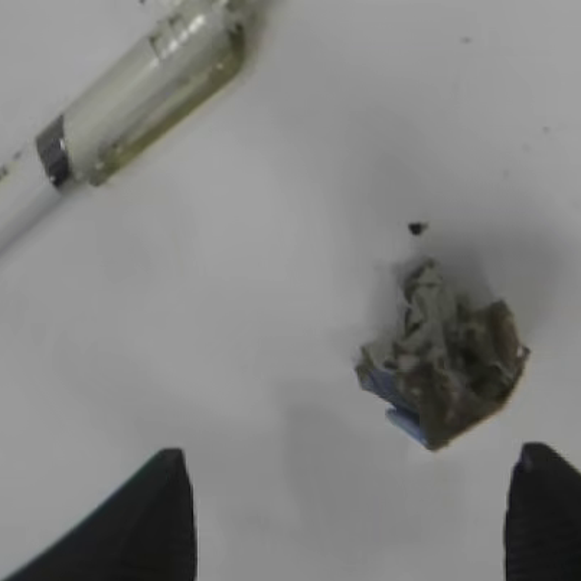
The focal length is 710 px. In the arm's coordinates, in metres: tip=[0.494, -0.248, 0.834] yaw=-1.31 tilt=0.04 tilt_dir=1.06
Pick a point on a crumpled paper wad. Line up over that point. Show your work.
Crumpled paper wad: at (444, 368)
Where the gripper would land: (348, 348)
Error right in the image ≈ 0.019 m
Error up in the image ≈ 0.007 m (measured parallel to the ground, though from here the point appears below the landing spot)
Image right, in the arm's axes = (cos(yaw), sin(yaw)) = (cos(-1.31), sin(-1.31)) = (0.258, -0.966)
Image up, in the arm's axes = (-sin(yaw), cos(yaw)) = (0.966, 0.258)
Move = error right × image right + error up × image up = 0.019 × (0.258, -0.966) + 0.007 × (0.966, 0.258) = (0.012, -0.017) m
Target = tip + move = (0.494, -0.248) + (0.012, -0.017) = (0.506, -0.265) m
Distance to move = √(0.012² + (-0.017)²) = 0.021 m
Lined up to begin with (within 0.02 m)? 0.021 ≥ 0.02, so no
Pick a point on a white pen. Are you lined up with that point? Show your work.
White pen: at (78, 137)
Where the gripper would land: (348, 348)
Error right in the image ≈ -0.054 m
Error up in the image ≈ 0.047 m
Image right, in the arm's axes = (cos(yaw), sin(yaw)) = (cos(-1.31), sin(-1.31)) = (0.258, -0.966)
Image up, in the arm's axes = (-sin(yaw), cos(yaw)) = (0.966, 0.258)
Move = error right × image right + error up × image up = -0.054 × (0.258, -0.966) + 0.047 × (0.966, 0.258) = (0.031, 0.064) m
Target = tip + move = (0.494, -0.248) + (0.031, 0.064) = (0.525, -0.184) m
Distance to move = √(0.031² + 0.064²) = 0.071 m
Lined up (within 0.02 m)? 0.071 ≥ 0.02, so no
